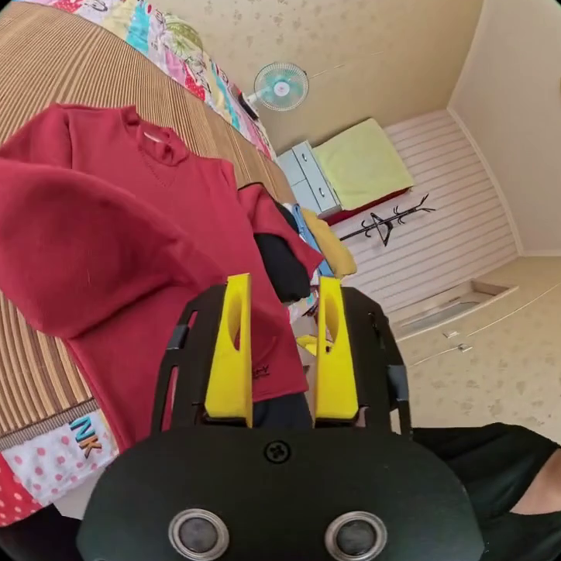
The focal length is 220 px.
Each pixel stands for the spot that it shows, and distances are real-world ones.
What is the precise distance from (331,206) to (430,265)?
174.9 cm

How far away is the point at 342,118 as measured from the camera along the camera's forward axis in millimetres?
2422

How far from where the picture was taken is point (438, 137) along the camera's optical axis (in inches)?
95.97

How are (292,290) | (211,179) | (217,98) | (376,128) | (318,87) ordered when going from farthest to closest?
(376,128) → (318,87) → (217,98) → (292,290) → (211,179)

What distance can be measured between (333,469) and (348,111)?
3337 mm

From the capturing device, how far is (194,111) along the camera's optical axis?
0.69 m

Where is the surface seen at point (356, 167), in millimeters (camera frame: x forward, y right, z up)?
(2640, 1016, 1537)

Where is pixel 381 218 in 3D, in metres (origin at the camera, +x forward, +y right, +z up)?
(2.875, 1.450, 0.904)

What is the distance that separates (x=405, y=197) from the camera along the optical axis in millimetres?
2789

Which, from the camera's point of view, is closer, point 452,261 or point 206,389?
point 206,389

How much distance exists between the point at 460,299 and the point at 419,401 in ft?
8.10

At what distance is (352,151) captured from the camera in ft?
8.62

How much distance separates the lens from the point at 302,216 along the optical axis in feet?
3.39

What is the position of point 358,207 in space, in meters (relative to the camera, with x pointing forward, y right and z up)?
(2.723, 1.037, 0.985)

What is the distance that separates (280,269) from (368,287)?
281.4cm

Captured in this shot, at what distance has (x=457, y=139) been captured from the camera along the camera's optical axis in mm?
2313

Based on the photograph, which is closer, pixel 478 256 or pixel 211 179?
pixel 211 179

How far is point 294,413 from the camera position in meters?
0.51

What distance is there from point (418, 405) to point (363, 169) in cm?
277.0

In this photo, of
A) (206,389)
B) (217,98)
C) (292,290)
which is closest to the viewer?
(206,389)

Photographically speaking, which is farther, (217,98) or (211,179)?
(217,98)

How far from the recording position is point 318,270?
1.04 m

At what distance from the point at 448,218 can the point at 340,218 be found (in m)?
1.68
